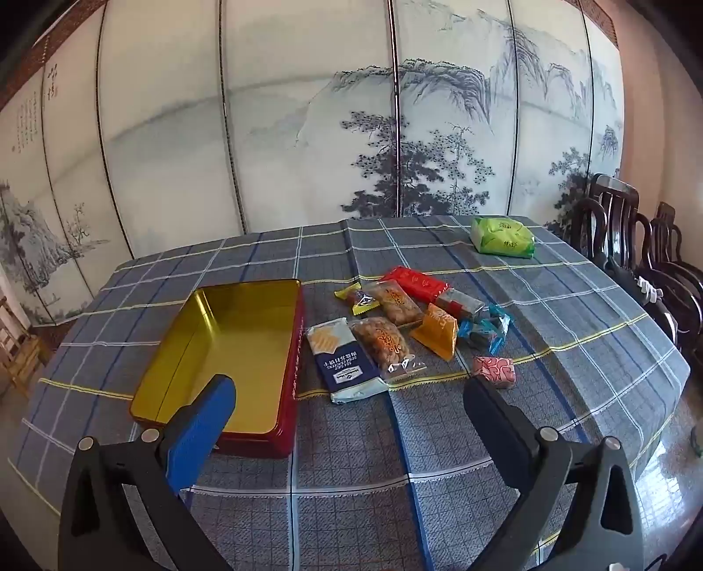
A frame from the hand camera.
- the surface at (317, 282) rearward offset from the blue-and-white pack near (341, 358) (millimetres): 158
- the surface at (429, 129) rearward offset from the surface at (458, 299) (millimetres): 325
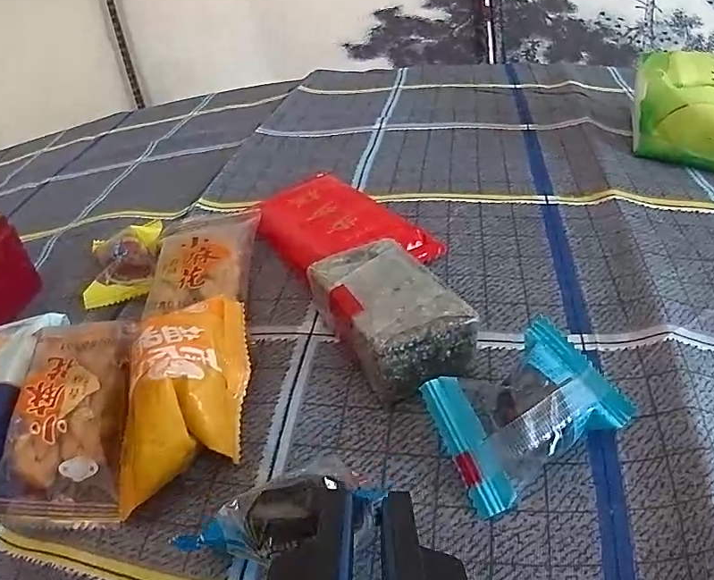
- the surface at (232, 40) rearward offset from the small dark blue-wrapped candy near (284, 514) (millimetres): 549
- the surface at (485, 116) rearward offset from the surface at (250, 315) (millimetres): 152
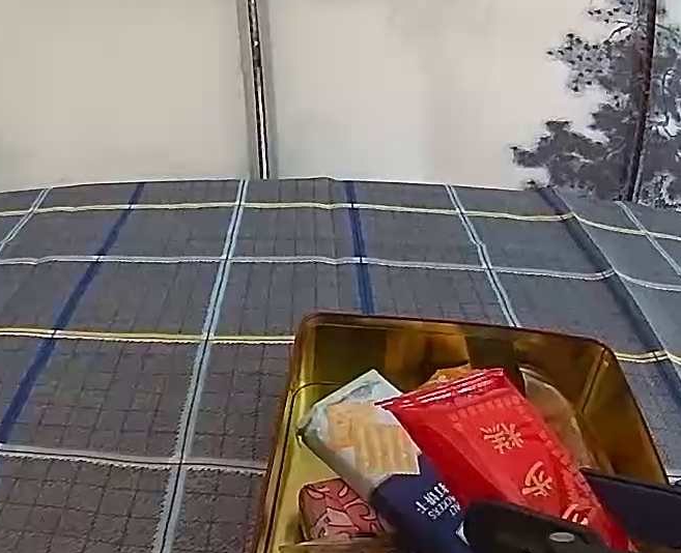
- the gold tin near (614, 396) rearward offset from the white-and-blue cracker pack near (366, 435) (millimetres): 47
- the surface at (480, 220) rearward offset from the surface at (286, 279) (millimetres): 118
